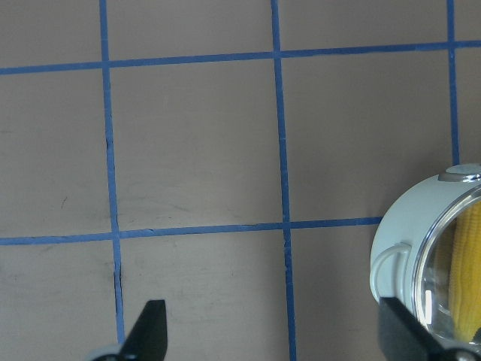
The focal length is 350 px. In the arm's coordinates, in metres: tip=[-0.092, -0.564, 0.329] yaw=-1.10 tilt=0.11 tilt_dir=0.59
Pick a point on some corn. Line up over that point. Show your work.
Corn: at (464, 277)
Going straight down, the gripper lands at: (254, 222)
Gap right in the picture ≈ 0.246 m
Gap up in the picture ≈ -0.058 m
Picture right, in the arm's axes = (cos(yaw), sin(yaw)) = (cos(-1.10), sin(-1.10)) = (0.454, -0.891)
Picture up, in the arm's axes = (-sin(yaw), cos(yaw)) = (0.891, 0.454)
Move = gap right · picture right + gap up · picture up = 0.246 · (0.454, -0.891) + (-0.058) · (0.891, 0.454) = (0.060, -0.246) m
New position = tip + move = (-0.092, -0.564) + (0.060, -0.246) = (-0.032, -0.810) m
Length of the move = √(0.060² + (-0.246)²) = 0.253 m
Lined up before the move (within 0.02 m)? 0.253 ≥ 0.02, so no
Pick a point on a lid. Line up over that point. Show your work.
Lid: at (446, 295)
Going straight down, the gripper lands at: (254, 222)
Gap right in the picture ≈ 0.240 m
Gap up in the picture ≈ -0.086 m
Picture right, in the arm's axes = (cos(yaw), sin(yaw)) = (cos(-1.10), sin(-1.10)) = (0.454, -0.891)
Picture up, in the arm's axes = (-sin(yaw), cos(yaw)) = (0.891, 0.454)
Move = gap right · picture right + gap up · picture up = 0.240 · (0.454, -0.891) + (-0.086) · (0.891, 0.454) = (0.032, -0.253) m
New position = tip + move = (-0.092, -0.564) + (0.032, -0.253) = (-0.060, -0.817) m
Length of the move = √(0.032² + (-0.253)²) = 0.255 m
Lined up before the move (within 0.02 m)? 0.255 ≥ 0.02, so no
